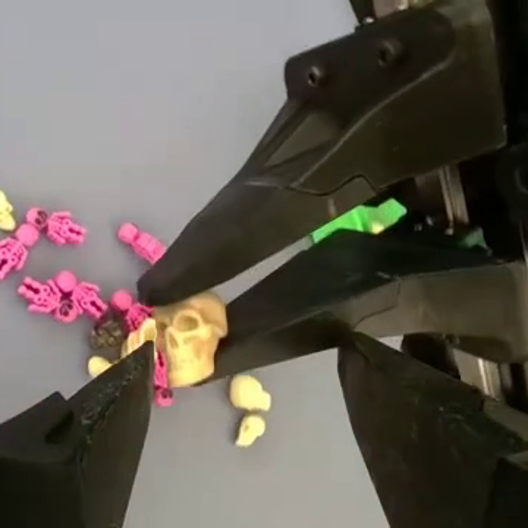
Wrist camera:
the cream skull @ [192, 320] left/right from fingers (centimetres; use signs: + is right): -1.1
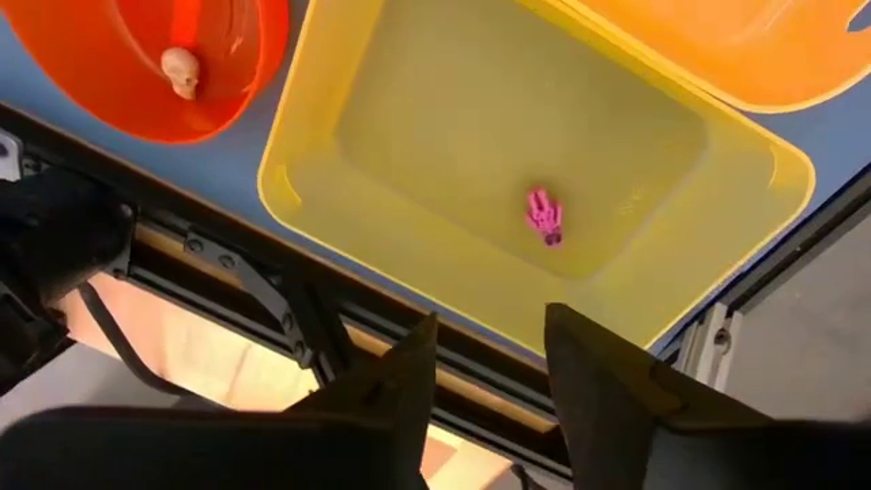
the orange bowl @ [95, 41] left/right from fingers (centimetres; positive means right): -17.8
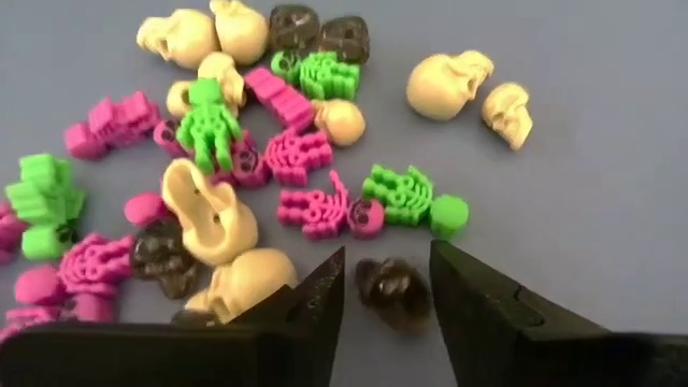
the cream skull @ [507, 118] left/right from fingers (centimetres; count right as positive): 4.6
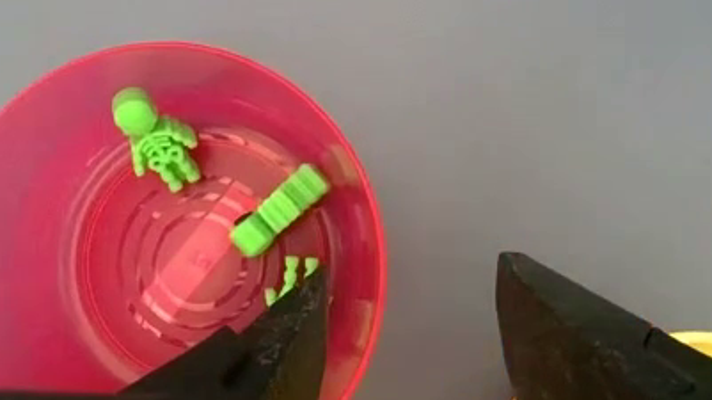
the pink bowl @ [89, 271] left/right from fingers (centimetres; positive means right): -9.4
